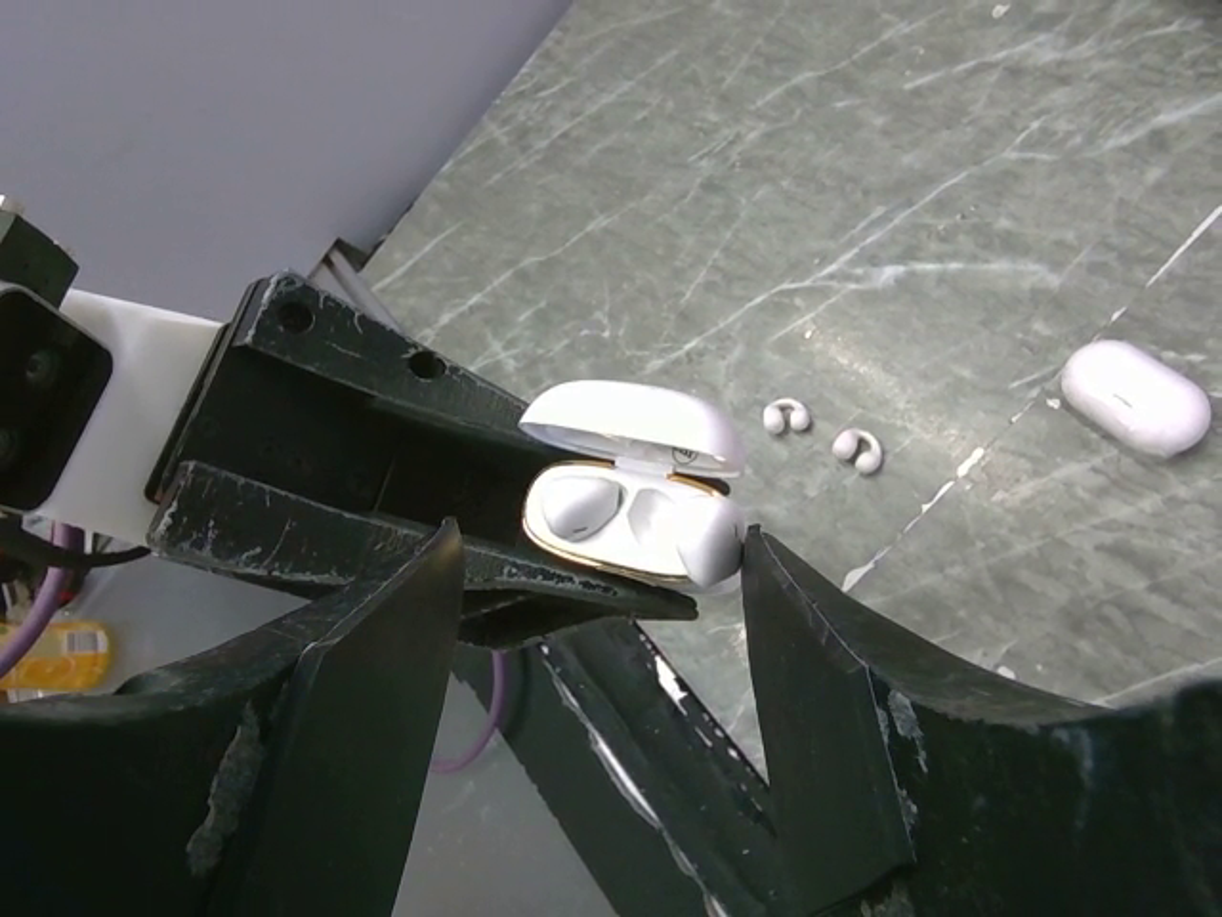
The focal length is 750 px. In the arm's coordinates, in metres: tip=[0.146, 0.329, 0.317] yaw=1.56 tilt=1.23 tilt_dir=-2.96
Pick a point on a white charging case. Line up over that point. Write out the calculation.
White charging case: pixel (652, 438)
Going straight down, the gripper lands at: (643, 561)
Gap right in the image ≈ 0.010 m
Gap up in the image ≈ 0.022 m
Image right, in the arm's axes = (cos(yaw), sin(yaw)) = (cos(1.56), sin(1.56)) = (0.011, 1.000)
Image up, in the arm's axes = (-sin(yaw), cos(yaw)) = (-1.000, 0.011)
Move = gap right · image right + gap up · image up = 0.010 · (0.011, 1.000) + 0.022 · (-1.000, 0.011) = (-0.022, 0.010) m
New position = tip + move = (0.146, 0.329) + (-0.022, 0.010) = (0.124, 0.339) m
Length of the move = √((-0.022)² + 0.010²) = 0.024 m
Lined up to begin with (within 0.02 m)? 0.024 ≥ 0.02, so no
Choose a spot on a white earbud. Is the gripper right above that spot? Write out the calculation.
White earbud: pixel (860, 447)
Going straight down, the gripper lands at: (643, 561)
Gap right in the image ≈ -0.007 m, after correcting for the viewing angle (in raw pixels, the point is right of the landing spot)
Gap up in the image ≈ 0.106 m
Image right, in the arm's axes = (cos(yaw), sin(yaw)) = (cos(1.56), sin(1.56)) = (0.011, 1.000)
Image up, in the arm's axes = (-sin(yaw), cos(yaw)) = (-1.000, 0.011)
Move = gap right · image right + gap up · image up = -0.007 · (0.011, 1.000) + 0.106 · (-1.000, 0.011) = (-0.106, -0.006) m
New position = tip + move = (0.146, 0.329) + (-0.106, -0.006) = (0.040, 0.323) m
Length of the move = √((-0.106)² + (-0.006)²) = 0.106 m
Lined up (within 0.02 m)? 0.106 ≥ 0.02, so no
